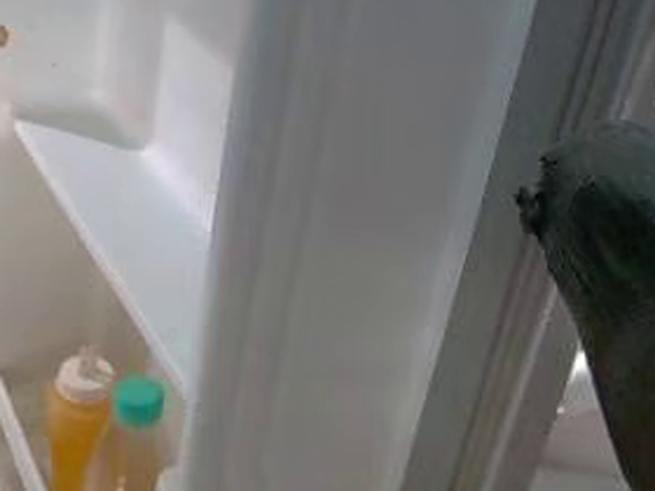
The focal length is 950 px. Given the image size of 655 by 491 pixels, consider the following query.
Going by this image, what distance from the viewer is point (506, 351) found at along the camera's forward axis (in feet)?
1.17

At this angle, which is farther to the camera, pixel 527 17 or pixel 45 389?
pixel 45 389

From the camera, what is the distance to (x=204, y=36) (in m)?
0.49

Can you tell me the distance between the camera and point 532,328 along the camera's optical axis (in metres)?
0.35

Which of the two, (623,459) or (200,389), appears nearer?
(623,459)

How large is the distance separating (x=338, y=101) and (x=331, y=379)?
112 mm

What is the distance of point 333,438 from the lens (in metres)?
0.37

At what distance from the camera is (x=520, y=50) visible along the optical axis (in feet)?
0.99

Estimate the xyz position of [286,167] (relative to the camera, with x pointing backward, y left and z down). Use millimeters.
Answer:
(-295, 13, -24)

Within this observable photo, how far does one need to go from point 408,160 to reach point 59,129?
0.34 metres

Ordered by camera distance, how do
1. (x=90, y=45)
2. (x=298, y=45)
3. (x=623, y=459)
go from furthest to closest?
(x=90, y=45), (x=298, y=45), (x=623, y=459)

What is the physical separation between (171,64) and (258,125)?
0.876 ft

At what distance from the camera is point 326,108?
0.946ft

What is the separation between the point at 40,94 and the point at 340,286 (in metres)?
0.34

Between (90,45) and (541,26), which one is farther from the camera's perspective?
(90,45)

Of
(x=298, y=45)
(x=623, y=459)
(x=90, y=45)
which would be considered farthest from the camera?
(x=90, y=45)

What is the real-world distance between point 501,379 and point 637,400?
0.28 m

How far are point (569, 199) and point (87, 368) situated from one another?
0.57m

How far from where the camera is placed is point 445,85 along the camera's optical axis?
11.81 inches

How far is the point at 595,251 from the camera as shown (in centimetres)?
9.7

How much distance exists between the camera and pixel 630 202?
0.296 feet

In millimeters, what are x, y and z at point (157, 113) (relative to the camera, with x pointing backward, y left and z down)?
(-558, 101, -79)

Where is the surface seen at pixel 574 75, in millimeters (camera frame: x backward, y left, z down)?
(-308, -76, -54)
